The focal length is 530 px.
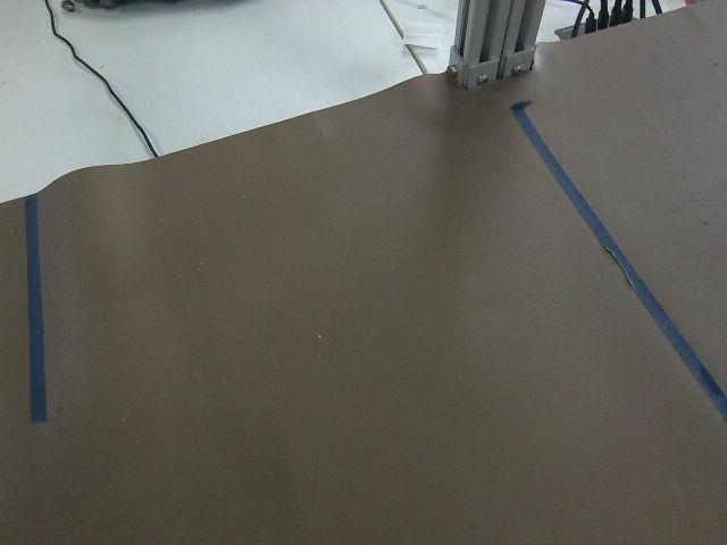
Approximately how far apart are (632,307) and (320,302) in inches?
8.18

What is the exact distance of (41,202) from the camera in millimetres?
418

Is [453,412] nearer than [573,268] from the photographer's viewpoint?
Yes

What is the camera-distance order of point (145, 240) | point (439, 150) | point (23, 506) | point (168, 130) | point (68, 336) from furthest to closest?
1. point (168, 130)
2. point (439, 150)
3. point (145, 240)
4. point (68, 336)
5. point (23, 506)

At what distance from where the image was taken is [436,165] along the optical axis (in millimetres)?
418

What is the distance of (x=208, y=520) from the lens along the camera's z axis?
0.300m

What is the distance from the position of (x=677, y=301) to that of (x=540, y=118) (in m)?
0.182

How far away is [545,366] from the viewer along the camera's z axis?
0.333m

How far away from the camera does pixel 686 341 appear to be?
0.336 m

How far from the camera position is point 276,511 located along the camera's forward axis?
0.300 metres

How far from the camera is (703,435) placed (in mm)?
307

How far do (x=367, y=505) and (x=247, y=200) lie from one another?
0.239 meters

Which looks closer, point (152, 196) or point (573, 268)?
point (573, 268)

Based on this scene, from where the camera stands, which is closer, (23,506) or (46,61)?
(23,506)

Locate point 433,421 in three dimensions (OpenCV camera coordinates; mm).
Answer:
(42, 89, 320)

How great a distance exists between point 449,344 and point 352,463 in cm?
9.6

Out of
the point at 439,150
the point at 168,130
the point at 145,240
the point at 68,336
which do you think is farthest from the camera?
the point at 168,130

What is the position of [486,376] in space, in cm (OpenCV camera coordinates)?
(7.7, 6.3, 33.2)

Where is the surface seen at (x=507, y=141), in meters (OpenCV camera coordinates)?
(0.116, -0.109, 0.427)

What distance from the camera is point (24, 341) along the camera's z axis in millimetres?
361

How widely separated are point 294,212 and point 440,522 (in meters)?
0.236

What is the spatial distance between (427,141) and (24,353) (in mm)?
334

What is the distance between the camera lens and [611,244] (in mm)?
374
